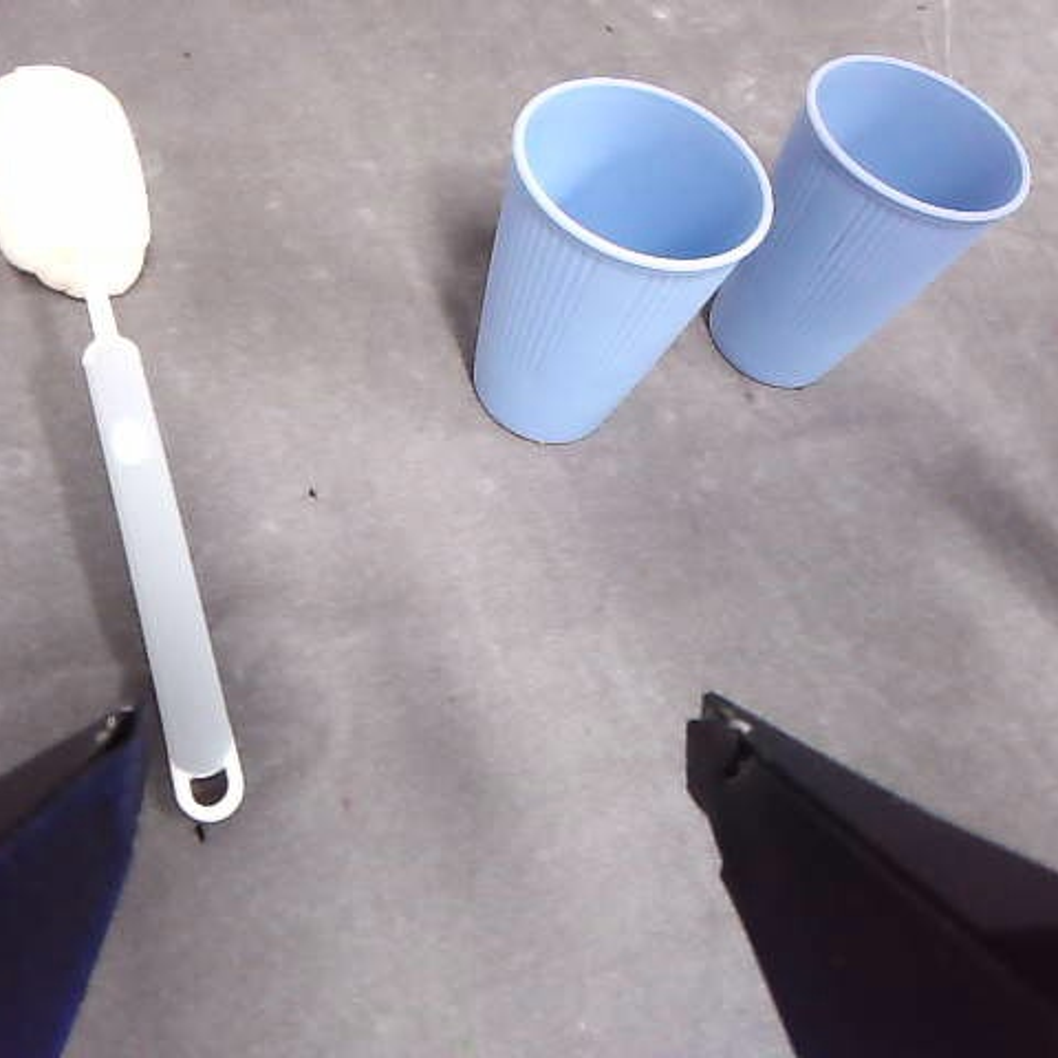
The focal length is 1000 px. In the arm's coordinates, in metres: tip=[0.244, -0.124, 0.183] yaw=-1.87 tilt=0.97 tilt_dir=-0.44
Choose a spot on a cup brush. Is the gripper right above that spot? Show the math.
Cup brush: at (144, 508)
Going straight down, the gripper lands at: (306, 980)
Offset right in the image ≈ -0.060 m
Offset up in the image ≈ 0.130 m
Image right, in the arm's axes = (cos(yaw), sin(yaw)) = (cos(-1.87), sin(-1.87)) = (-0.295, -0.956)
Image up, in the arm's axes = (-sin(yaw), cos(yaw)) = (0.956, -0.295)
Move = offset right × image right + offset up × image up = -0.060 × (-0.295, -0.956) + 0.130 × (0.956, -0.295) = (0.142, 0.019) m
Goal = tip + move = (0.244, -0.124) + (0.142, 0.019) = (0.386, -0.105) m
Distance to move = √(0.142² + 0.019²) = 0.143 m
Lined up (within 0.02 m)? 0.143 ≥ 0.02, so no
